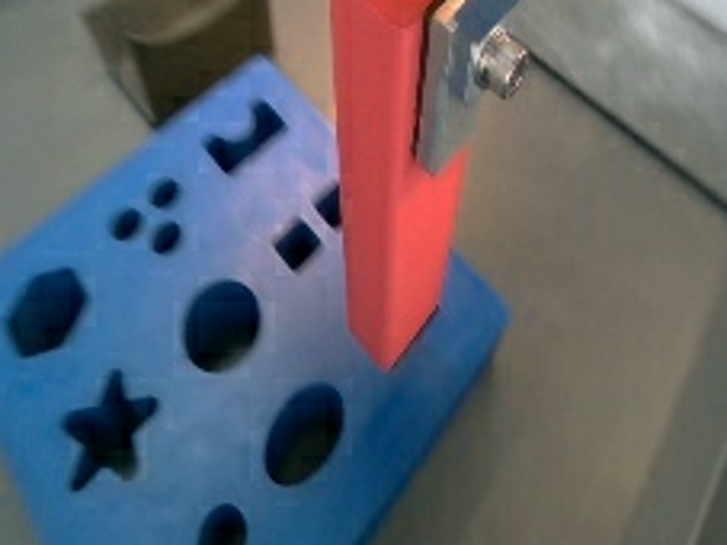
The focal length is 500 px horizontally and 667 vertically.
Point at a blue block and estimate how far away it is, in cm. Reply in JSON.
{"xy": [177, 392], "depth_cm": 25.7}
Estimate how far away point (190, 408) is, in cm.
25.4
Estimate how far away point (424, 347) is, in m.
0.28
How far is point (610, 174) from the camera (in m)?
0.41
